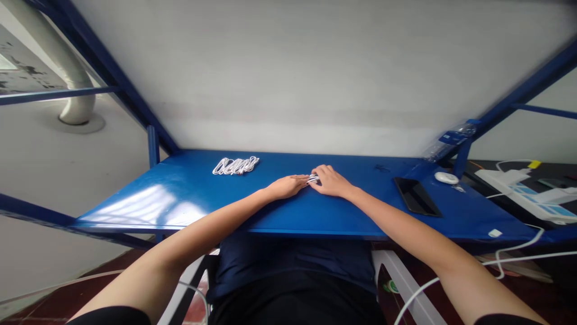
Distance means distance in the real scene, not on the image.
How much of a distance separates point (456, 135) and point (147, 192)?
123.1cm

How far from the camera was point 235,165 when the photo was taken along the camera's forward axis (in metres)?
0.527

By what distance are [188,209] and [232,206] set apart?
0.729 metres

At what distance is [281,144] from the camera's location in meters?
0.567

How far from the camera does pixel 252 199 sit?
34.3cm

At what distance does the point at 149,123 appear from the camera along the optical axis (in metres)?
0.524

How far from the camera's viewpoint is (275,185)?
405 millimetres

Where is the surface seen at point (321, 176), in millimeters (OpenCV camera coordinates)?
(81, 54, 415)

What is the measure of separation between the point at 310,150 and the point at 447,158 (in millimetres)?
622

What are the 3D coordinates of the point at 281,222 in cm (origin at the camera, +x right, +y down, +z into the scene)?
(-2.9, 19.6, 35.8)

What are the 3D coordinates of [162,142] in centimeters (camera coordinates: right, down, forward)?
(-52.0, -10.3, 57.5)

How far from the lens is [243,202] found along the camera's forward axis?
0.339m

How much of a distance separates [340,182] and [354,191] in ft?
0.158

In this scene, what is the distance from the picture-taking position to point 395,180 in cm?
50.8

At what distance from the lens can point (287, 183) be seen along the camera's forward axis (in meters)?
0.400

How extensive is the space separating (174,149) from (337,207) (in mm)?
703

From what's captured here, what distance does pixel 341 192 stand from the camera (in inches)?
15.48
